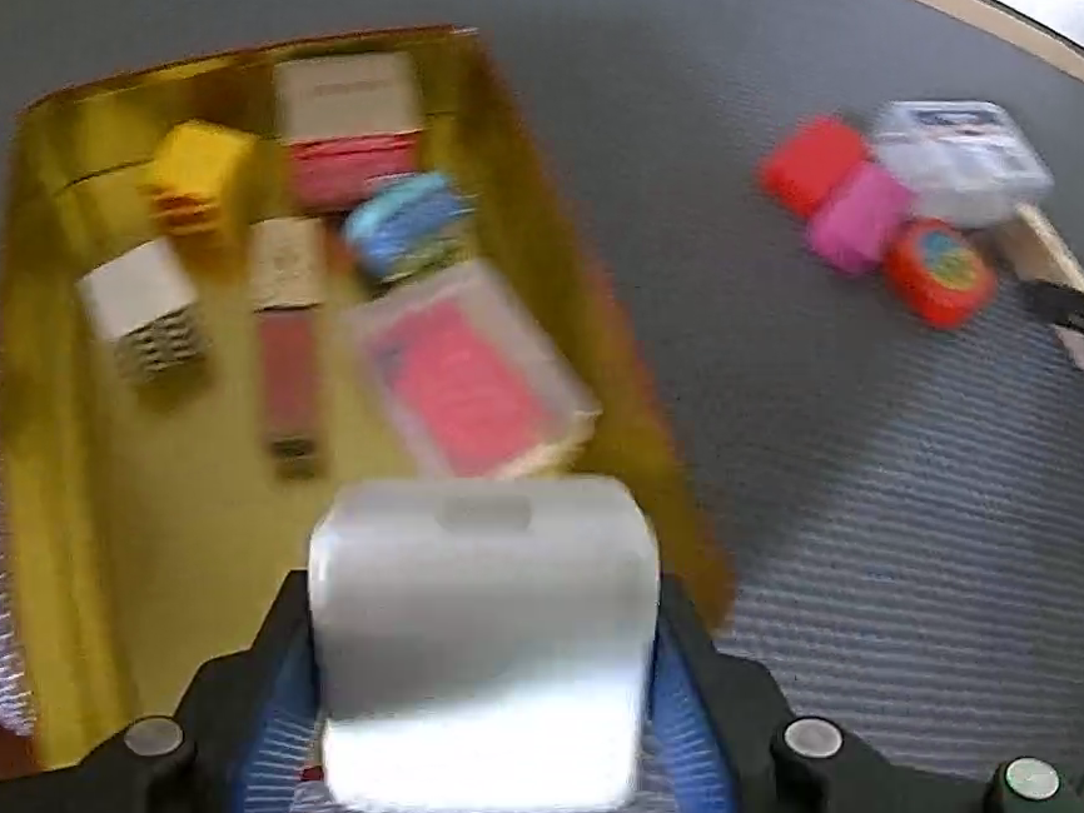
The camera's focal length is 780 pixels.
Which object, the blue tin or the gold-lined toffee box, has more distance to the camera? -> the blue tin
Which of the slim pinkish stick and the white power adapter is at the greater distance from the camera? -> the slim pinkish stick
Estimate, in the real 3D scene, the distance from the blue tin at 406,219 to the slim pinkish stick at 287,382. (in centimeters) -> 7 centimetres
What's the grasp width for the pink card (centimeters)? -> 3 centimetres
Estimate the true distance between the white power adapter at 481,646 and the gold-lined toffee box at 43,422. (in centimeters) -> 18 centimetres
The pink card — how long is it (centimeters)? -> 6 centimetres
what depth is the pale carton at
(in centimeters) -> 26 centimetres
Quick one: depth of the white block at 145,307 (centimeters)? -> 22 centimetres
